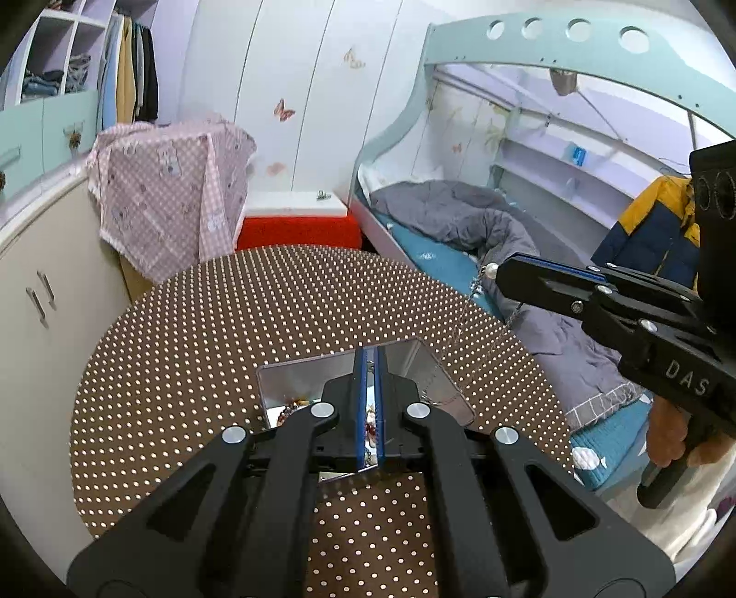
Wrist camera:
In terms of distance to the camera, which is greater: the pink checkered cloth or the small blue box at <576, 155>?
The small blue box.

